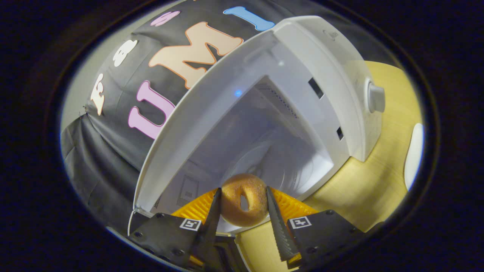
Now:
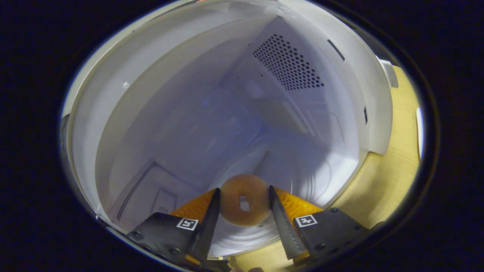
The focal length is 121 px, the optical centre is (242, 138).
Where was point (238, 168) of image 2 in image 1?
[247, 158]
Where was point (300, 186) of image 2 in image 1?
[290, 176]
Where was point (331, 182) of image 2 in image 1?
[311, 177]
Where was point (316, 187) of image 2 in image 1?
[300, 179]
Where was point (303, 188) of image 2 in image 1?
[291, 178]
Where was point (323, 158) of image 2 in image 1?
[310, 157]
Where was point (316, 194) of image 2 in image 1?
[300, 183]
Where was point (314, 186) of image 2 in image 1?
[299, 177]
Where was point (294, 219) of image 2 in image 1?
on the gripper
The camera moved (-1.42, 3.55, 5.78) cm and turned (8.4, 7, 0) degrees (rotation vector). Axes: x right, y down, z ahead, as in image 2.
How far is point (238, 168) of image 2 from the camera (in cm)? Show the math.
In image 1: (247, 158)
Lens distortion: too large to triangulate
Depth: about 23.8 cm
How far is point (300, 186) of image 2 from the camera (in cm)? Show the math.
In image 1: (290, 176)
Lens distortion: too large to triangulate
Depth: about 13.5 cm
